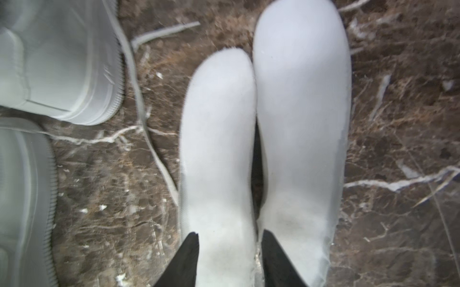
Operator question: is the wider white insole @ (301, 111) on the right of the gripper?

yes

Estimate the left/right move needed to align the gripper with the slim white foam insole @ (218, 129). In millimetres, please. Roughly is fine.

left 10 mm

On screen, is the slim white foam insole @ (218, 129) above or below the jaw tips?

above

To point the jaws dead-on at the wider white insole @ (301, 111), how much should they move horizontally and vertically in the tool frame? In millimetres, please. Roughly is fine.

right 60 mm / up 53 mm

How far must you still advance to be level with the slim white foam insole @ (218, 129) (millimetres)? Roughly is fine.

89 mm

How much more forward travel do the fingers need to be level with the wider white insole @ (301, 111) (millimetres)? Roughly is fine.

70 mm

